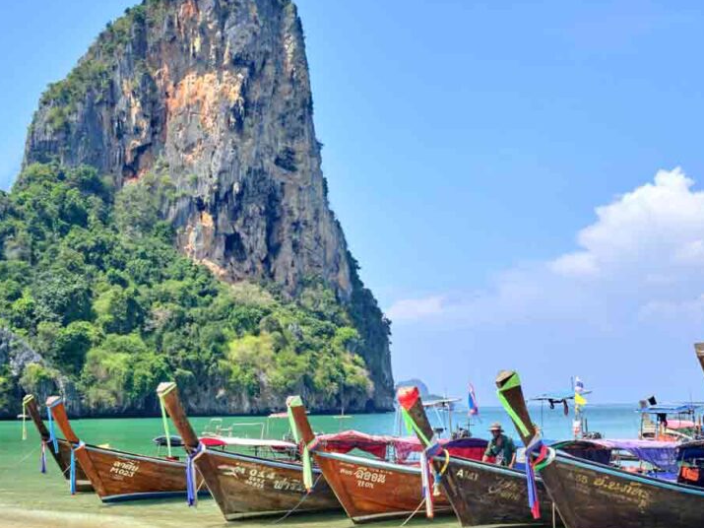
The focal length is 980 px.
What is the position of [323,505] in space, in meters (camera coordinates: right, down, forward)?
(-0.54, 4.54, 18.36)

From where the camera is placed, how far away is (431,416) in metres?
77.8

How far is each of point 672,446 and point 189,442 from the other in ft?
32.5

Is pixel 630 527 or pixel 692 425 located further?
pixel 692 425

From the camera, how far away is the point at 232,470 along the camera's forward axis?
57.2 feet

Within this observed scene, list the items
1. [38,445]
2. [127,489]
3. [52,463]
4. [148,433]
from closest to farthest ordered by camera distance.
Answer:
[127,489], [52,463], [38,445], [148,433]

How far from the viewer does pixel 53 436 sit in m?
22.5

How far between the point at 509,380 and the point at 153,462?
10.2m

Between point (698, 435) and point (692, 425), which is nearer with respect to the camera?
point (698, 435)

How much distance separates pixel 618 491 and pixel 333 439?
9262 millimetres

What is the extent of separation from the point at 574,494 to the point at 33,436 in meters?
41.3

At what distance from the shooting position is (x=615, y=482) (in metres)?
14.5

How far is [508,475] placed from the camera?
15.9 meters

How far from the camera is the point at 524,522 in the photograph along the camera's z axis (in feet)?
52.9

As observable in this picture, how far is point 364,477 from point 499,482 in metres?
2.43

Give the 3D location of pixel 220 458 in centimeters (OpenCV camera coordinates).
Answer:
(-234, 345, 1728)

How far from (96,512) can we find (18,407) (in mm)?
58577

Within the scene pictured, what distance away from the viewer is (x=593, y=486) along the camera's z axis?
1444 centimetres

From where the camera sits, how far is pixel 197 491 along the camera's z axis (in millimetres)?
20788

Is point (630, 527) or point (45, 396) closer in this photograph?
point (630, 527)

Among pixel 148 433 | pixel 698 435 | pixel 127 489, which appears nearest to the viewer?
pixel 127 489

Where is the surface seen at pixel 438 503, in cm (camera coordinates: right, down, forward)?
(154, 428, 1751)

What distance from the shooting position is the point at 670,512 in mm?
15010
